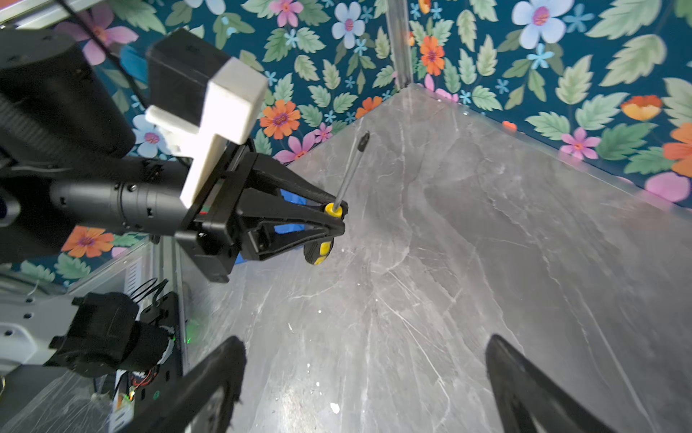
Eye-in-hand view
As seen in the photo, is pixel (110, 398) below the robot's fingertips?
Yes.

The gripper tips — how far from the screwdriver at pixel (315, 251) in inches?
~5.2 inches.

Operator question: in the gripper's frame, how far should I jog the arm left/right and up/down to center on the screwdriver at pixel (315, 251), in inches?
Left 1.5 inches, then down 1.7 inches.

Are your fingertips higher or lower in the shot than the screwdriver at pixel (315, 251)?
Lower.

